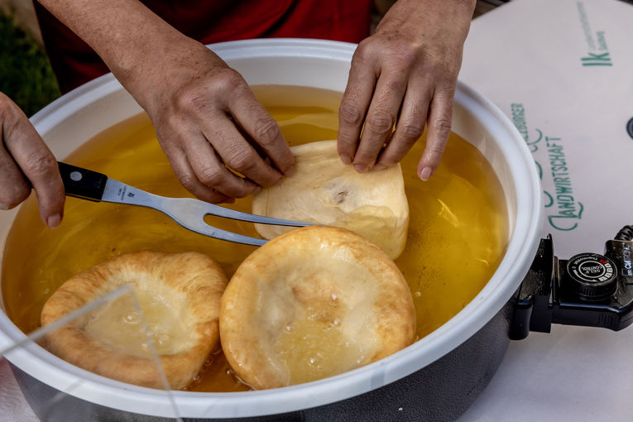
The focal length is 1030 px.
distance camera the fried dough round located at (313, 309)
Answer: roughly 786 millimetres
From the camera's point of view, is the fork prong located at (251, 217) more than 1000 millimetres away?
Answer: nope
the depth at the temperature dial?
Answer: roughly 783 millimetres
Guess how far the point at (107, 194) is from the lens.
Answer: roughly 820 millimetres
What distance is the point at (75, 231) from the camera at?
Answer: roughly 933 millimetres
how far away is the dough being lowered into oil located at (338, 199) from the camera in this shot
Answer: roughly 904 millimetres
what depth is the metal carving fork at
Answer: roughly 830 millimetres
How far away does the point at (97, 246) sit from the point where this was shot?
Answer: roughly 916 millimetres
